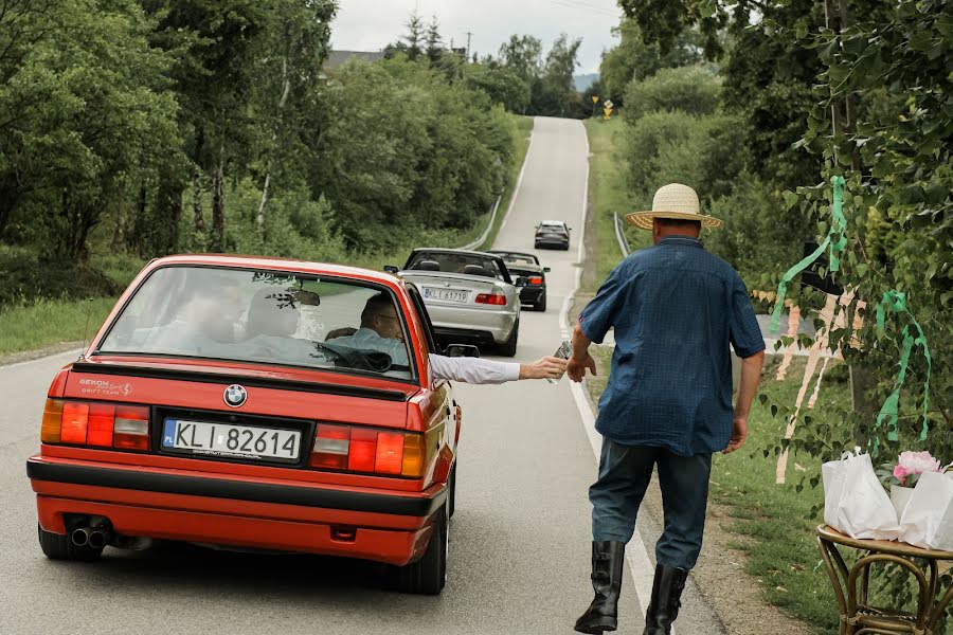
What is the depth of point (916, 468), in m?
4.85
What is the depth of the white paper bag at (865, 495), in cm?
479.3
